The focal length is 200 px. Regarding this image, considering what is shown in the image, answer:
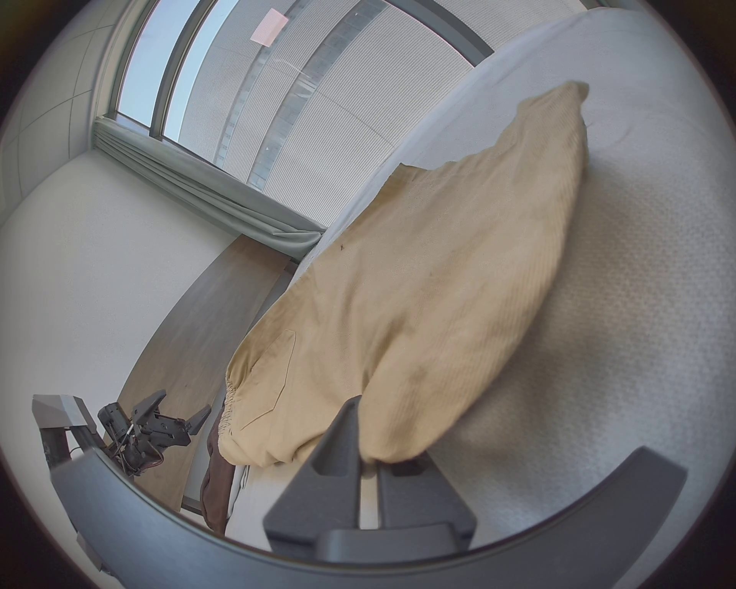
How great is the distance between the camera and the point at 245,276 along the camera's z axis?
105.3cm

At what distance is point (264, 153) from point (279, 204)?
336 millimetres

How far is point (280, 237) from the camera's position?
1.120 metres

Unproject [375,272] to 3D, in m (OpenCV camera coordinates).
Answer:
(0.007, -0.017, 0.151)

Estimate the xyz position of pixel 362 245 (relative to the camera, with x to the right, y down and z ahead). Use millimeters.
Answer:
(-4, -52, 203)

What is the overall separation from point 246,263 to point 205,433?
934 mm

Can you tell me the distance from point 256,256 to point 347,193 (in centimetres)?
68.9

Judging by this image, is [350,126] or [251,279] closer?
[350,126]

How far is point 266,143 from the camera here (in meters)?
0.900

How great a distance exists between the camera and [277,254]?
1266 mm

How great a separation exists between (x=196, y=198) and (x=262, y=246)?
552 millimetres

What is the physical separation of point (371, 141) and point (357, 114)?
0.159 m

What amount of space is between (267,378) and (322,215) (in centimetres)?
112.9

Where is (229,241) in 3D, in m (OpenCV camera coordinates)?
(-0.899, -0.356, 1.126)

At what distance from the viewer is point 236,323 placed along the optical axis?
893 millimetres

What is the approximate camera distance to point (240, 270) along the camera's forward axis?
1056 millimetres

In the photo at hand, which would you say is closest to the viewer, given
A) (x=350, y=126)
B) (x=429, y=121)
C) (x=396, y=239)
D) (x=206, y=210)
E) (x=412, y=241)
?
(x=412, y=241)

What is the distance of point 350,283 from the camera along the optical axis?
172 mm

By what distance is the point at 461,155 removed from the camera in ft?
0.499

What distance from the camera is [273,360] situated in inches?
9.87

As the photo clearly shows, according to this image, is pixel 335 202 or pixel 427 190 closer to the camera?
pixel 427 190

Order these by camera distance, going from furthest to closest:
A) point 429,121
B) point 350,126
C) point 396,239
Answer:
1. point 350,126
2. point 429,121
3. point 396,239

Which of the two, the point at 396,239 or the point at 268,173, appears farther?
the point at 268,173
